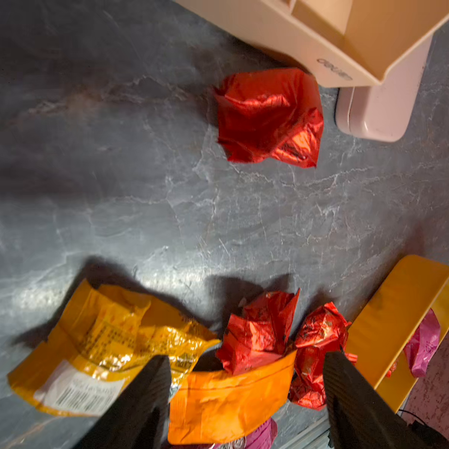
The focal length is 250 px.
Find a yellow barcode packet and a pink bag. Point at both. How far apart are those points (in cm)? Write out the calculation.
Yellow barcode packet: at (116, 326), depth: about 12.9 cm
Pink bag: at (421, 348), depth: about 36.9 cm
Gap across the image: about 34.5 cm
Depth gap = 36.9 - 12.9 = 24.0 cm
Total distance = sqrt(gap across the image^2 + depth gap^2) = sqrt(34.5^2 + 24.0^2) = 42.0 cm
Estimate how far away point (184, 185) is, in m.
0.155
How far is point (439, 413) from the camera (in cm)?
64.8
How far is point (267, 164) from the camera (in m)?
0.185
